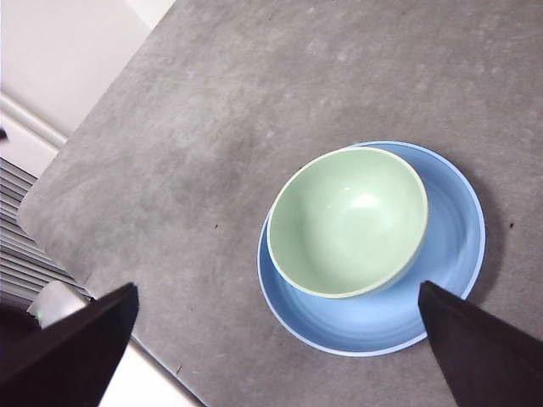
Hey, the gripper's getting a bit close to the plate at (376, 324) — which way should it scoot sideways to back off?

Left.

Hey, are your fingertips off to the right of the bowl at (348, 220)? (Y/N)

N.

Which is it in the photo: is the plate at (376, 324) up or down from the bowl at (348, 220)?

Down.

